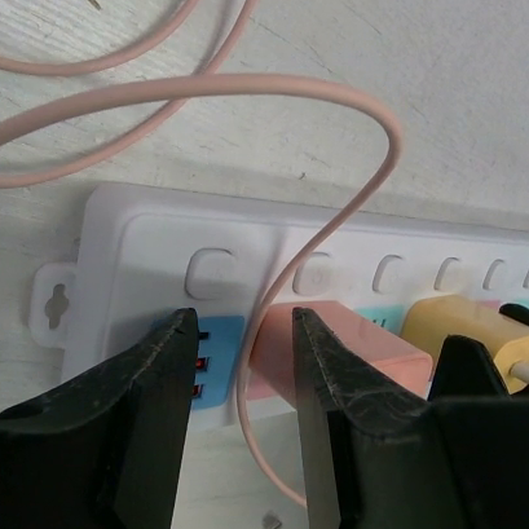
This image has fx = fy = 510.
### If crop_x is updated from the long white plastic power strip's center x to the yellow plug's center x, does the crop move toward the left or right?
right

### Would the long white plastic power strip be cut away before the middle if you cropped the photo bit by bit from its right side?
no

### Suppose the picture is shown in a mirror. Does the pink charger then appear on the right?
no

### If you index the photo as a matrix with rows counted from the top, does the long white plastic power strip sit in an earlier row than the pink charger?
yes

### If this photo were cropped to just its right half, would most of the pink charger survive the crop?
yes

